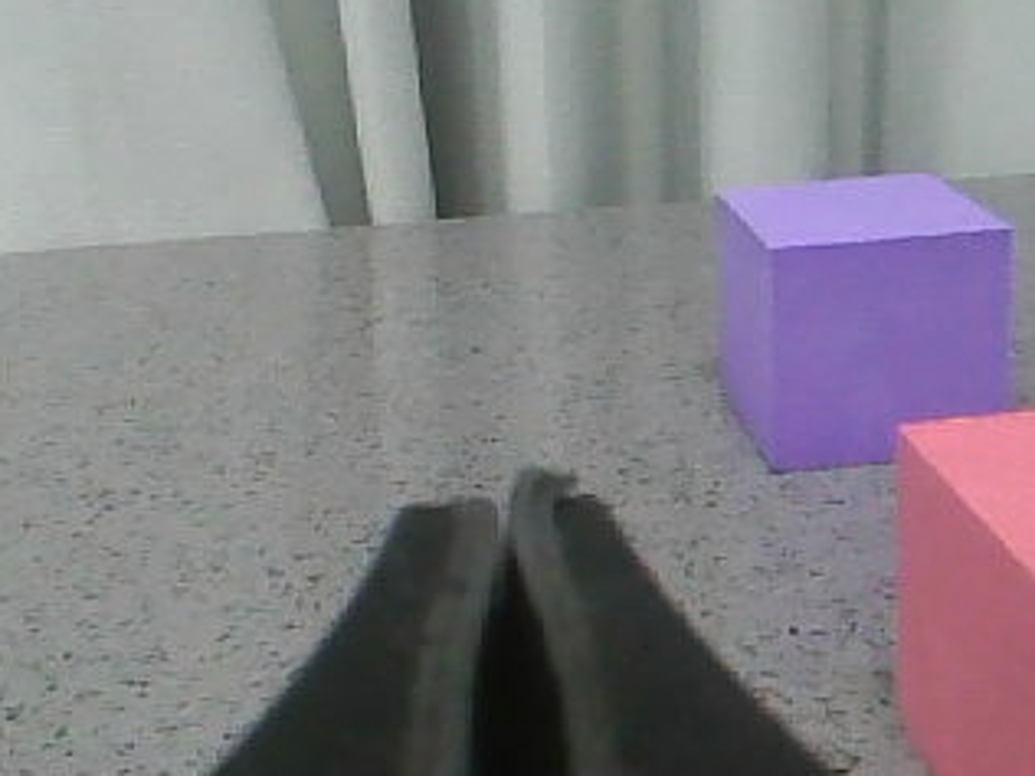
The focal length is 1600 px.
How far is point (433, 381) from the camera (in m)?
0.486
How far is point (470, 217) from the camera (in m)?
0.664
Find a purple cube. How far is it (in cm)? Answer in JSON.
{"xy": [866, 286], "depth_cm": 39.5}
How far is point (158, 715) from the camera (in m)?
0.319
